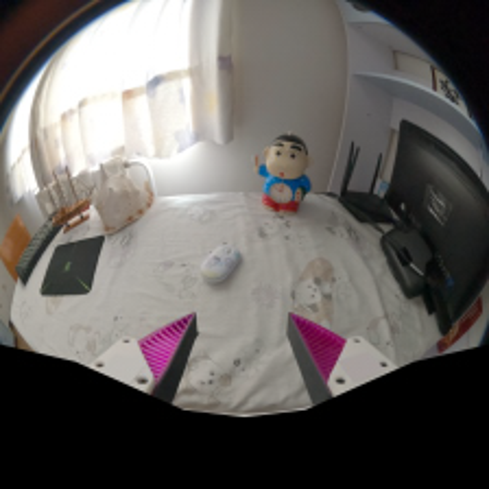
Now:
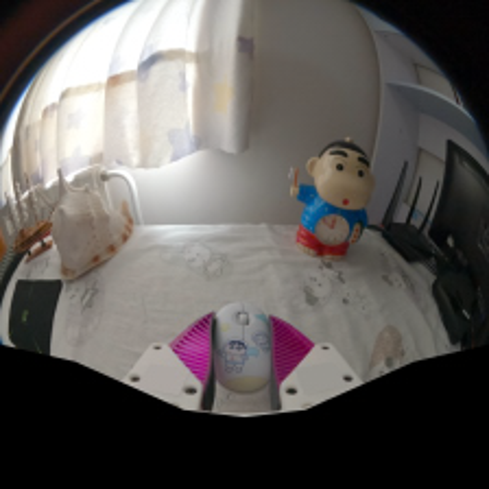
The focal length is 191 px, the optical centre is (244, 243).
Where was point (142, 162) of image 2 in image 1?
[157, 154]
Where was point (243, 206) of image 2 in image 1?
[233, 181]
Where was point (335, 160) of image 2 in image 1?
[275, 149]
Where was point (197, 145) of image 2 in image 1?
[196, 138]
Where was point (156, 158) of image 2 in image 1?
[167, 151]
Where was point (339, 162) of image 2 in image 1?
[278, 150]
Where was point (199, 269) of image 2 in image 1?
[196, 219]
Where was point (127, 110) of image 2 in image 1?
[142, 117]
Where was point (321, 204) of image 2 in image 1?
[272, 177]
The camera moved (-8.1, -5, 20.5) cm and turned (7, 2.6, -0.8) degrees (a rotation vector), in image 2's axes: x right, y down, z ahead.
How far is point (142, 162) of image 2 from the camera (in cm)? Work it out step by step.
In image 1: (157, 154)
Lens distortion: too large to triangulate
Estimated depth ≈ 41.6 cm
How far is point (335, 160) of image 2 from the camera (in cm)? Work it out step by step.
In image 1: (275, 149)
Lens distortion: too large to triangulate
Estimated depth ≈ 25.5 cm
